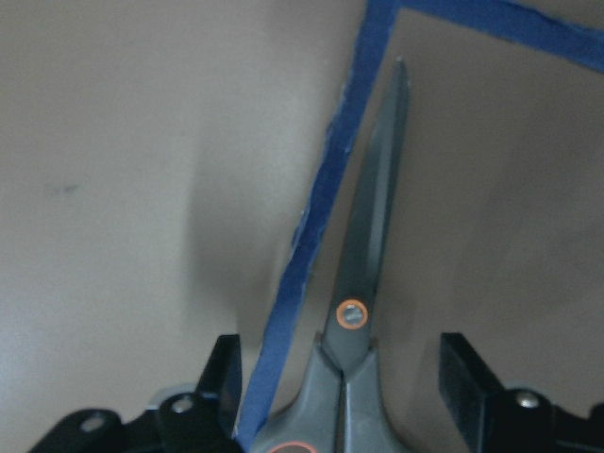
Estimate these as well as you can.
Question: From where the camera sits, does the spot at pixel (529, 88) lie nearer than the spot at pixel (321, 287)? Answer yes or no.
Answer: yes

Question: Is the spot at pixel (116, 405) or is the spot at pixel (78, 41) the farther one from the camera?
Answer: I think the spot at pixel (116, 405).

Question: quick q: the spot at pixel (181, 267) under 8.4 centimeters from the cam? Answer yes or no.
Answer: no

Question: I need the actual distance from the spot at pixel (181, 267) to the spot at pixel (106, 124), not the on-screen one. [cm]
Answer: Roughly 5.3 centimeters.

Question: Depth of the spot at pixel (363, 431) from the viewer (cm)?
Answer: The depth is 15.8 centimeters.

